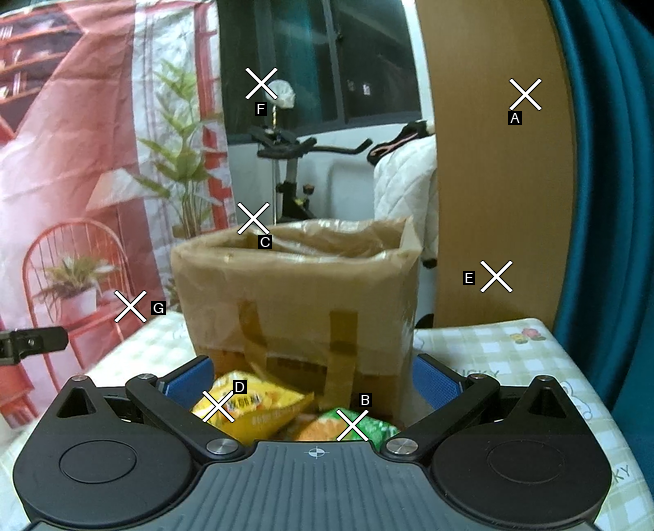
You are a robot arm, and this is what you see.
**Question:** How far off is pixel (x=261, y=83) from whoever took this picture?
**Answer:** 169.8 centimetres

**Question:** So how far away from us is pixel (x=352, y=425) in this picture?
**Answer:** 24.8 centimetres

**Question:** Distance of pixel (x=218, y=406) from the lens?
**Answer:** 26.0 centimetres

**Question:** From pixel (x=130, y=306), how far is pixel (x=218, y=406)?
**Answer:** 95.5 centimetres

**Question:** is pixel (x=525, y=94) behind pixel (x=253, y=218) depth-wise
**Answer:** no

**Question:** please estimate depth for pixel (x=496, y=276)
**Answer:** 61.2 centimetres

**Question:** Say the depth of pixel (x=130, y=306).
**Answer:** 99.5 centimetres

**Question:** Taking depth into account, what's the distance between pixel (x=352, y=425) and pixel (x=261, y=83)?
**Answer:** 210.8 centimetres

